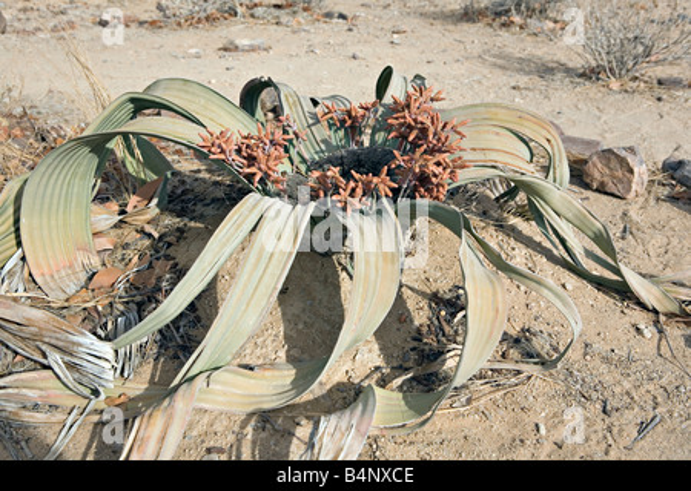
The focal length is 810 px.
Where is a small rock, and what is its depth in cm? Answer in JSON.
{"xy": [618, 172], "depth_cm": 160.7}
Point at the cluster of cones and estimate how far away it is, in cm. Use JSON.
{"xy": [353, 187], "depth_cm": 115.1}
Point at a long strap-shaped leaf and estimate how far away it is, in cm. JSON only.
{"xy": [226, 326], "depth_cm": 107.1}
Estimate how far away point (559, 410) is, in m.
1.144
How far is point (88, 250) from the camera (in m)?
1.320
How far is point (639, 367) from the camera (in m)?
1.206
